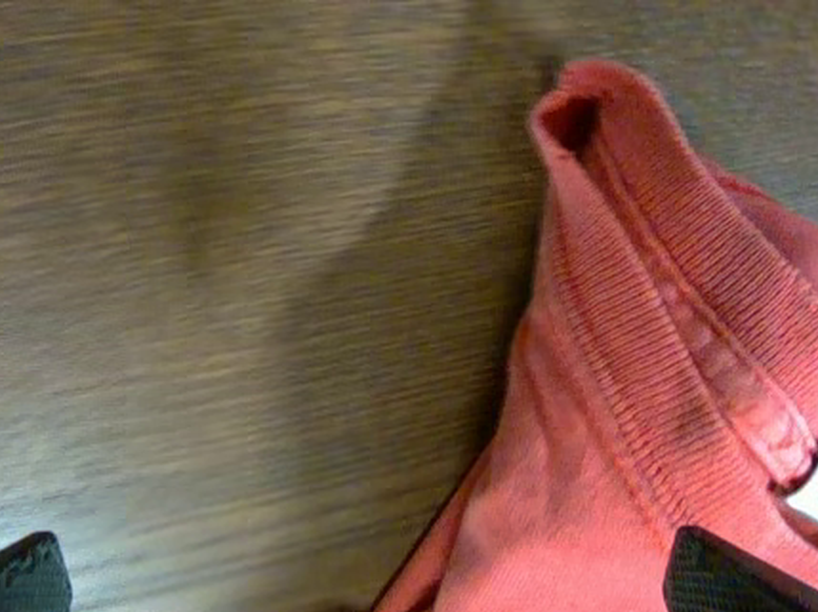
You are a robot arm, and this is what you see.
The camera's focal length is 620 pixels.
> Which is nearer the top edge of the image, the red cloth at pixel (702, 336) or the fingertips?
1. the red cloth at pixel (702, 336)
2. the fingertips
1.
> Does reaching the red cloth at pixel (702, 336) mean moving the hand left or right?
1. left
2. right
2.
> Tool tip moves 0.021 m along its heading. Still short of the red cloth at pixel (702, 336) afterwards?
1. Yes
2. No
1.
